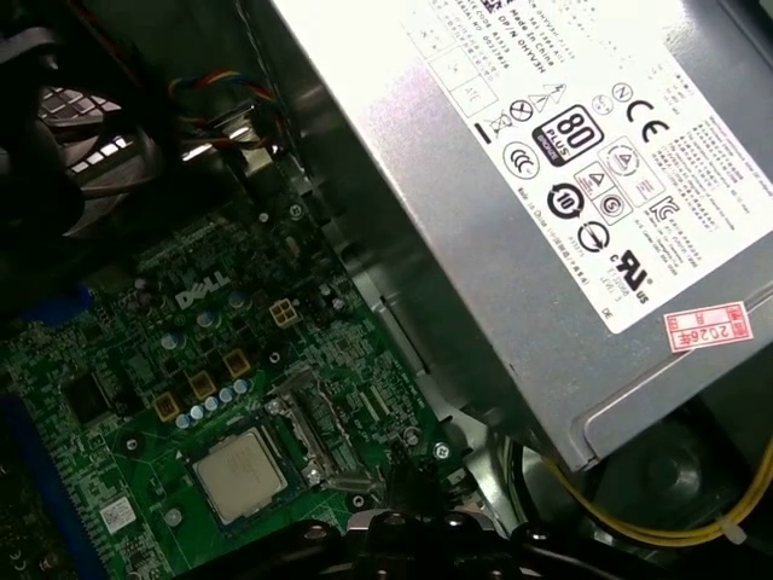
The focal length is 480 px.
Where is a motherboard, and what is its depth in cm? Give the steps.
Pixel: (224, 398)
Edge pixels: (66, 490), (381, 329)
Span in pixels = sqrt((381 - 66)^2 + (490 - 329)^2) = 354 px
Real span ≈ 16.1 cm
Distance from the camera = focal length * real span / span in pixels = 480 * 16.1 / 354 = 21.8 cm
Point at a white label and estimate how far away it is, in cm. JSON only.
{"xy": [629, 172], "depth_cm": 9.0}
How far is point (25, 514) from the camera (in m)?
0.191
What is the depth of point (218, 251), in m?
0.232
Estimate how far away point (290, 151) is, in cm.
24.4
